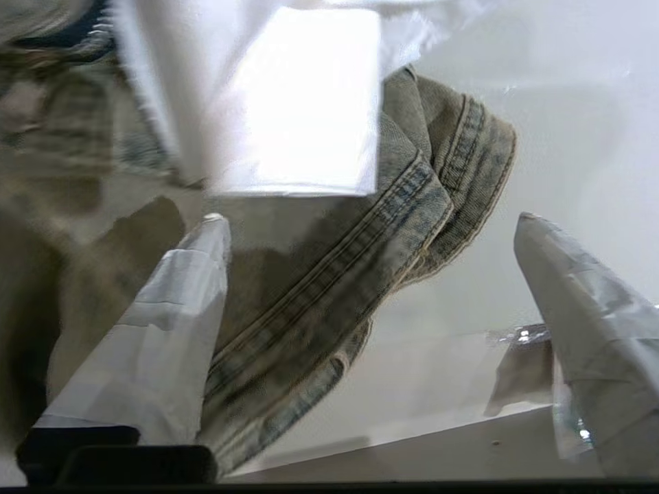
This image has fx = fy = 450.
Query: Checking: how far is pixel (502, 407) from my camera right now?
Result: The camera is 62.5 centimeters from pixel (502, 407).
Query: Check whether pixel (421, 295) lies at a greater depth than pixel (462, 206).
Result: Yes
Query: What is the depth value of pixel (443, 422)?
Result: The camera is 59.9 centimeters from pixel (443, 422).
